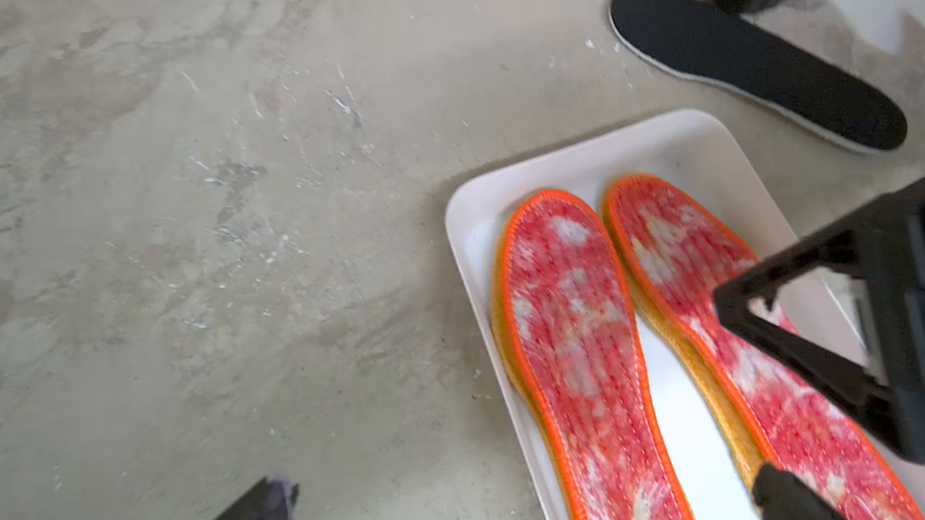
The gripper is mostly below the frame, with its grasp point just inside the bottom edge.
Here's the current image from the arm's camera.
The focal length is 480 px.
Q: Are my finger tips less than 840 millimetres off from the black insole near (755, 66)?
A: yes
